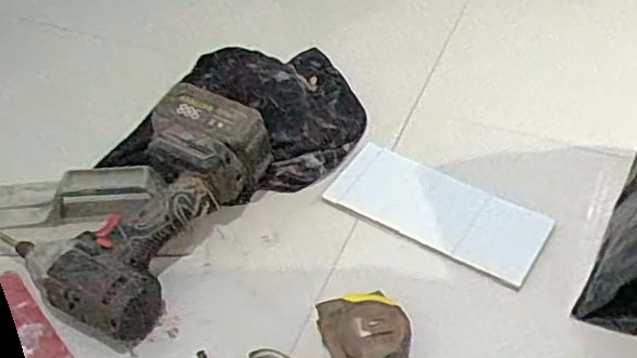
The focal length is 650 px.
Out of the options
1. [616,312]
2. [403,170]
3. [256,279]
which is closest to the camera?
[616,312]

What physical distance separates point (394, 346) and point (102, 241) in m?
0.276

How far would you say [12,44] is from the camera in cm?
92.0

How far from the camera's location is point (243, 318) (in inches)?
23.39

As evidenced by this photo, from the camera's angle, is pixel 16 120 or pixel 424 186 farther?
pixel 16 120

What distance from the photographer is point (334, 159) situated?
70.5 centimetres

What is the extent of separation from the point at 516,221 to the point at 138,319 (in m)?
0.369

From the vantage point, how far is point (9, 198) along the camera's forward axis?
0.693 metres

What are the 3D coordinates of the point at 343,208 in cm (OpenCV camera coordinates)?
(2.6, 3.0, 66.8)

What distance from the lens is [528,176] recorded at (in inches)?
27.42

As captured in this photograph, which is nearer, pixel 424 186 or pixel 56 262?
pixel 56 262

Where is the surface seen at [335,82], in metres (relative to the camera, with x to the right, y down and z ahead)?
(0.020, -0.115, 0.784)

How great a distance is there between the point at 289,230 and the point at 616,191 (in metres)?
0.329

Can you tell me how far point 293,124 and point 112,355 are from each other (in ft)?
0.947

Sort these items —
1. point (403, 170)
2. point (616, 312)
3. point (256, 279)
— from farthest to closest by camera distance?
point (403, 170)
point (256, 279)
point (616, 312)

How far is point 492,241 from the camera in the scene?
63.4 cm

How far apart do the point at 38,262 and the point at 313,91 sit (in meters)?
0.344

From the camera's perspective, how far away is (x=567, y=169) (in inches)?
27.57

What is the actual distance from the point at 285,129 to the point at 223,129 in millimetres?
82

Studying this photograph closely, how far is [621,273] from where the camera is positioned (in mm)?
527

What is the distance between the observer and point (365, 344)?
53.1cm

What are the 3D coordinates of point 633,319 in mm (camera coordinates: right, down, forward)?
(265, 119, 552)

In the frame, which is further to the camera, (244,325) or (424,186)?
(424,186)
